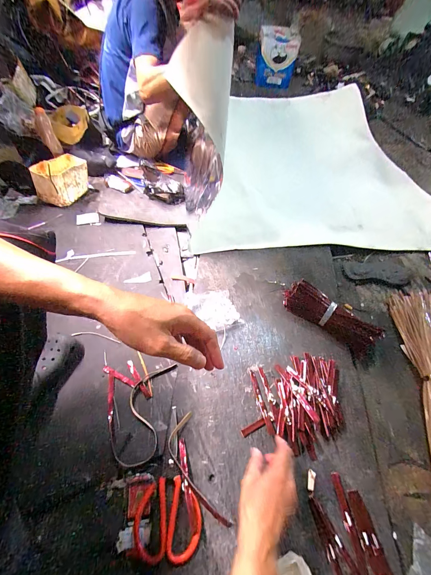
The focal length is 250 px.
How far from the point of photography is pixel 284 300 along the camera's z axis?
712mm

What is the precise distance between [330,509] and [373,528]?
0.073 metres

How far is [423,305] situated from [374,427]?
398 millimetres

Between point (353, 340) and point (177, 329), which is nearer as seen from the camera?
point (177, 329)

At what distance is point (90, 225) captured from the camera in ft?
2.797

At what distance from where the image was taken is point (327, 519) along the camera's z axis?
44.5cm

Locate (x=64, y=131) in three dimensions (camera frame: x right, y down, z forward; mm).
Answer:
(-644, -663, 1071)

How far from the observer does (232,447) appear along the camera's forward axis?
51.0cm

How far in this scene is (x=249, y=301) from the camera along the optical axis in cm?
71.2

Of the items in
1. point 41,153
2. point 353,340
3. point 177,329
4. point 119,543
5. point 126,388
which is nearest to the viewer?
point 177,329

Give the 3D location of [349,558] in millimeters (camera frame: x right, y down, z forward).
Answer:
(220, 444, 413)

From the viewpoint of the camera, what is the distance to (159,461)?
49.9 centimetres

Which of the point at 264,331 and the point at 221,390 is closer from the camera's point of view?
the point at 221,390

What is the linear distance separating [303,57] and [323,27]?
0.628 feet

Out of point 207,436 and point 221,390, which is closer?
point 207,436

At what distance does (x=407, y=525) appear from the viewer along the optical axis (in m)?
0.455

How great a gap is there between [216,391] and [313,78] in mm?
2353

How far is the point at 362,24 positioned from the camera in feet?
6.186

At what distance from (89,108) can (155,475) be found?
1.522 m

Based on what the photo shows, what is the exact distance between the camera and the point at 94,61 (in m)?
1.185

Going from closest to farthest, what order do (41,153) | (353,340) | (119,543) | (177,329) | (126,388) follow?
(177,329)
(119,543)
(126,388)
(353,340)
(41,153)

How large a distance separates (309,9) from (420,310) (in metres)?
1.989

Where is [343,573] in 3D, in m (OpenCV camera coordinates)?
(0.207, 0.461, 0.406)
